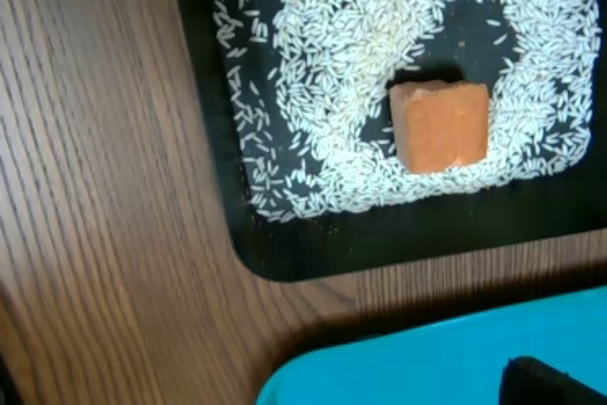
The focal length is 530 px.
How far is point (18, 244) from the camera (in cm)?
26.9
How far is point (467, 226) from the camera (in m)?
0.26
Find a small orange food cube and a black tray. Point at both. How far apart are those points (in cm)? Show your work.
Small orange food cube: pixel (438, 108), depth ~ 22.1 cm
Black tray: pixel (580, 201), depth ~ 26.2 cm
Gap in the image plane ~ 9.5 cm
Depth gap = 26.2 - 22.1 = 4.1 cm
Distance = sqrt(gap in the image plane**2 + depth gap**2) = sqrt(9.5**2 + 4.1**2) = 10.3 cm
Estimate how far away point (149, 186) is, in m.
0.26
